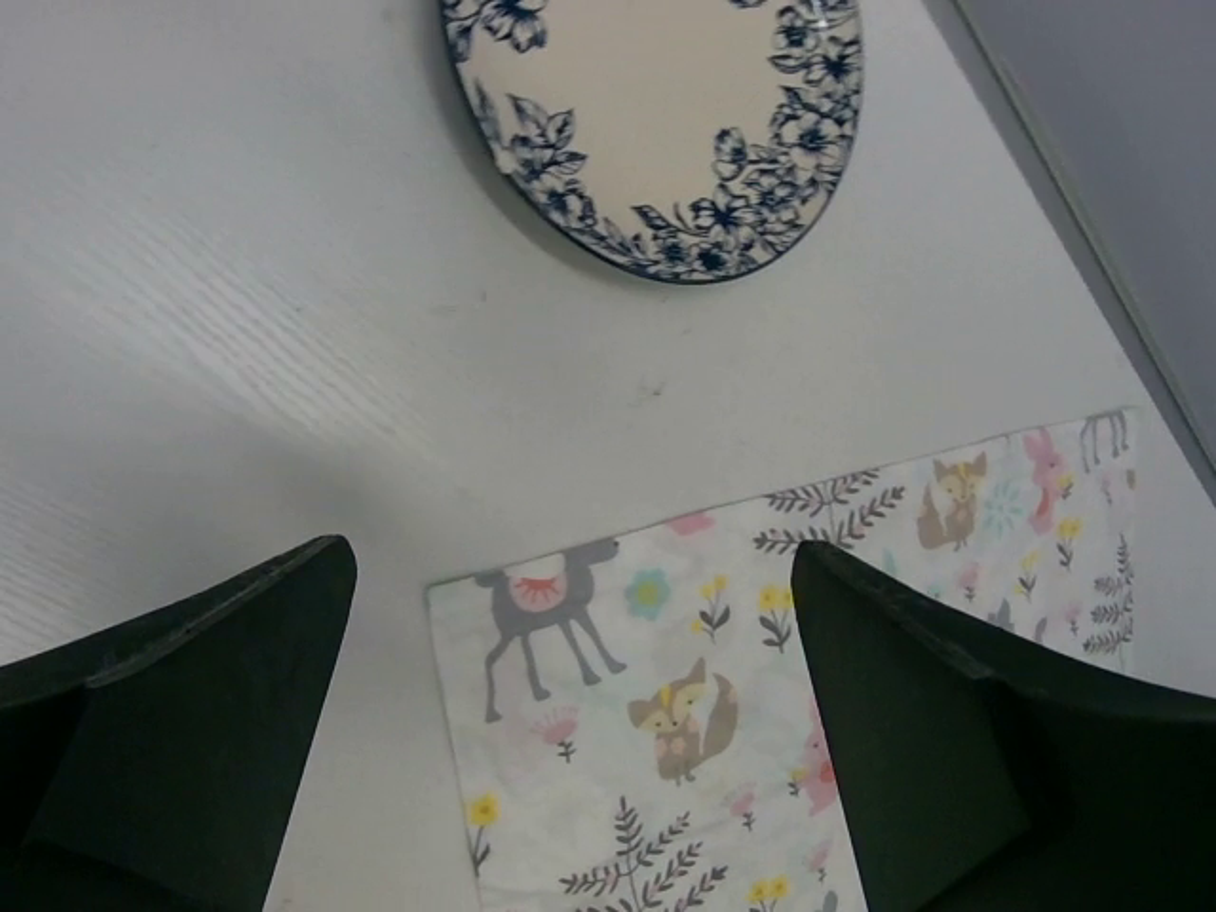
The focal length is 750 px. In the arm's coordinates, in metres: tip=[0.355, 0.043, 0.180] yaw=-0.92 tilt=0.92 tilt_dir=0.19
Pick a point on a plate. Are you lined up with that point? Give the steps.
Plate: at (677, 133)
Where the gripper would land if lowered straight down: (372, 477)
Gap right in the picture ≈ 0.137 m
Gap up in the picture ≈ 0.152 m
Picture right, in the arm's axes = (cos(yaw), sin(yaw)) = (cos(-0.92), sin(-0.92)) = (0.606, -0.796)
Picture up, in the arm's axes = (-sin(yaw), cos(yaw)) = (0.796, 0.606)
Move = gap right × picture right + gap up × picture up = 0.137 × (0.606, -0.796) + 0.152 × (0.796, 0.606) = (0.204, -0.017) m
Target = tip + move = (0.355, 0.043) + (0.204, -0.017) = (0.559, 0.026) m
Distance to move = √(0.204² + (-0.017)²) = 0.205 m
Lined up (within 0.02 m)? 0.205 ≥ 0.02, so no
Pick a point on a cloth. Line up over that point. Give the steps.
Cloth: at (643, 760)
Where the gripper would land if lowered straight down: (372, 477)
Gap right in the picture ≈ 0.130 m
Gap up in the picture ≈ -0.149 m
Picture right, in the arm's axes = (cos(yaw), sin(yaw)) = (cos(-0.92), sin(-0.92)) = (0.606, -0.796)
Picture up, in the arm's axes = (-sin(yaw), cos(yaw)) = (0.796, 0.606)
Move = gap right × picture right + gap up × picture up = 0.130 × (0.606, -0.796) + (-0.149) × (0.796, 0.606) = (-0.040, -0.194) m
Target = tip + move = (0.355, 0.043) + (-0.040, -0.194) = (0.315, -0.151) m
Distance to move = √((-0.040)² + (-0.194)²) = 0.198 m
Lined up already (within 0.02 m)? 0.198 ≥ 0.02, so no
